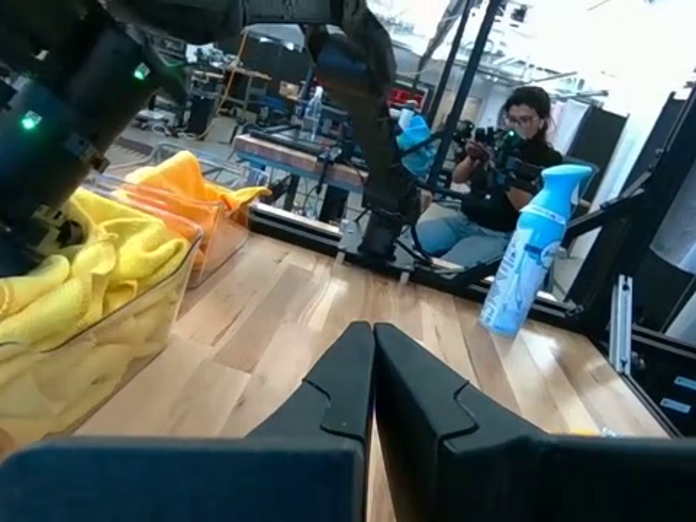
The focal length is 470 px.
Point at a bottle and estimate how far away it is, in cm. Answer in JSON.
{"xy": [528, 258], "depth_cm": 62.2}
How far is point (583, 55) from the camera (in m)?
3.880
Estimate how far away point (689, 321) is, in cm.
250.2
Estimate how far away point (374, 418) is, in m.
0.094
